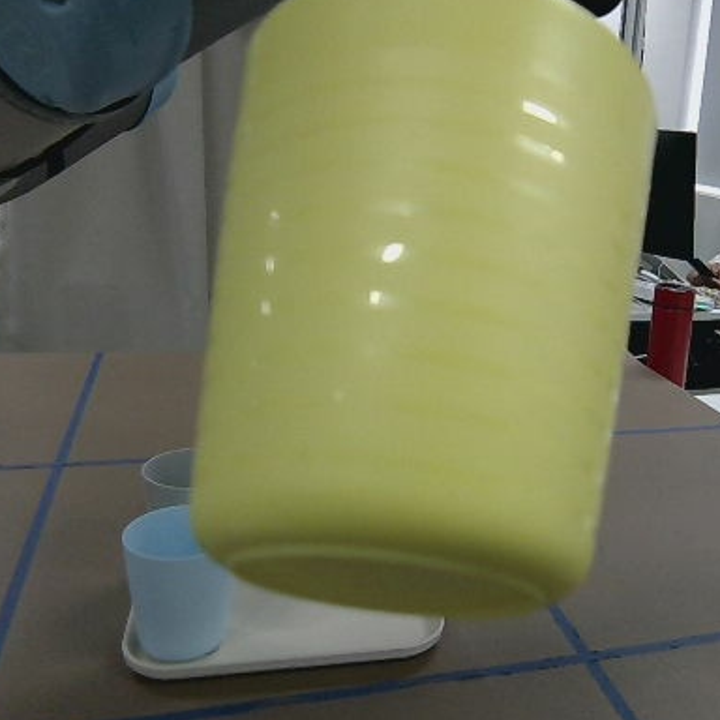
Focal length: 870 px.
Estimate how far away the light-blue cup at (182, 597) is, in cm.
60.3
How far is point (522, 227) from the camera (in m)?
0.152
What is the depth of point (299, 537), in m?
0.140
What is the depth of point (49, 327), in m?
1.770
